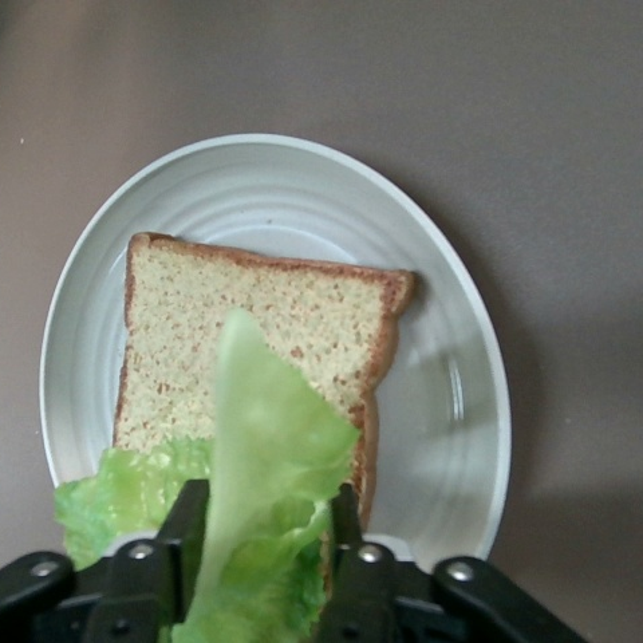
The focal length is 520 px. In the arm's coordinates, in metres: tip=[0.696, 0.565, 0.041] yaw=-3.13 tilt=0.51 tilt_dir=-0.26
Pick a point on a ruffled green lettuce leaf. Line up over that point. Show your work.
Ruffled green lettuce leaf: at (275, 442)
Spot straight below the gripper: (327, 477)
Gap right in the picture ≈ 0.014 m (as if seen from straight overhead; perspective puts the point's pixel left of the landing spot)
Gap up in the picture ≈ 0.027 m
Picture right, in the arm's axes = (cos(yaw), sin(yaw)) = (cos(-3.13), sin(-3.13)) = (-1.000, -0.012)
Picture up, in the arm's axes = (-sin(yaw), cos(yaw)) = (0.012, -1.000)
Move = gap right × picture right + gap up × picture up = 0.014 × (-1.000, -0.012) + 0.027 × (0.012, -1.000) = (-0.014, -0.027) m
Target = tip + move = (0.696, 0.565) + (-0.014, -0.027) = (0.682, 0.538) m
Length of the move = √((-0.014)² + (-0.027)²) = 0.030 m
Already lined up (within 0.02 m)? 0.030 ≥ 0.02, so no
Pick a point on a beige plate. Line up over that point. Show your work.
Beige plate: at (464, 402)
Spot straight below the gripper: (327, 477)
Gap right in the picture ≈ 0.053 m
Gap up in the picture ≈ 0.032 m
Picture right, in the arm's axes = (cos(yaw), sin(yaw)) = (cos(-3.13), sin(-3.13)) = (-1.000, -0.012)
Picture up, in the arm's axes = (-sin(yaw), cos(yaw)) = (0.012, -1.000)
Move = gap right × picture right + gap up × picture up = 0.053 × (-1.000, -0.012) + 0.032 × (0.012, -1.000) = (-0.053, -0.033) m
Target = tip + move = (0.696, 0.565) + (-0.053, -0.033) = (0.643, 0.532) m
Length of the move = √((-0.053)² + (-0.033)²) = 0.062 m
Already lined up (within 0.02 m)? 0.062 ≥ 0.02, so no
